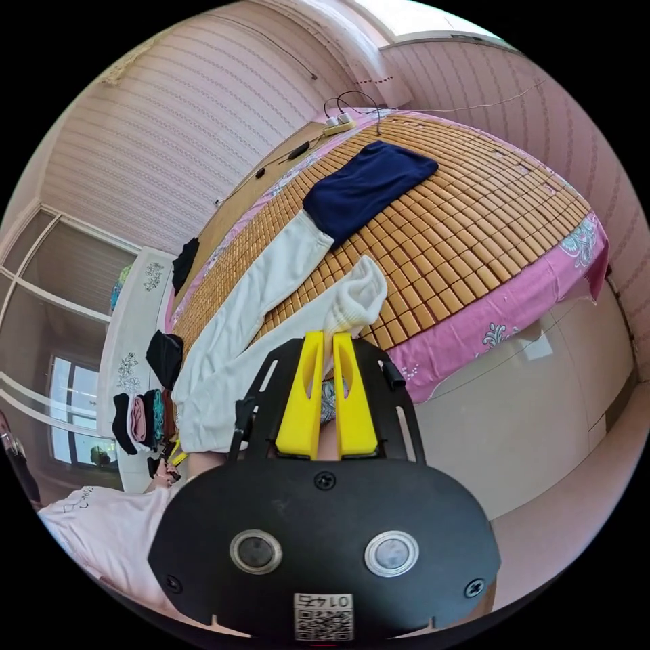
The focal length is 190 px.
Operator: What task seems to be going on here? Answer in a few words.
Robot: Folding clothes on a bed
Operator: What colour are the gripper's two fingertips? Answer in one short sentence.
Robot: The gripper's fingertips are bright yellow.
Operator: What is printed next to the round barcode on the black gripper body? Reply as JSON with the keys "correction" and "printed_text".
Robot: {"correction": "The code on the gripper is a square QR code, not a round barcode.", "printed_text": "A short label that appears upside down, starting with 014"}
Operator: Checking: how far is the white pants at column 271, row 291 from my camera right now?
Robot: 43.5 cm.
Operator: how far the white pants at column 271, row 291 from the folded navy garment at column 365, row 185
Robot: 32.3 cm.
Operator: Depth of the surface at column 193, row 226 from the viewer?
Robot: 143.3 cm.
